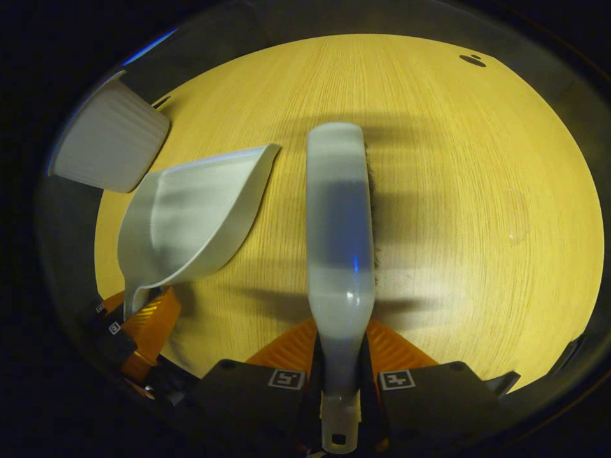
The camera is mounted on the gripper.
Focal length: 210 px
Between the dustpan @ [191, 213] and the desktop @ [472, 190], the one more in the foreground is the desktop.
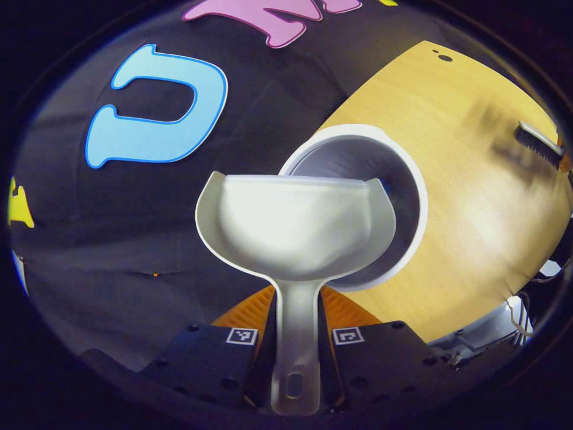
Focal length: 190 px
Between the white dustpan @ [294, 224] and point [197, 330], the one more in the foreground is point [197, 330].
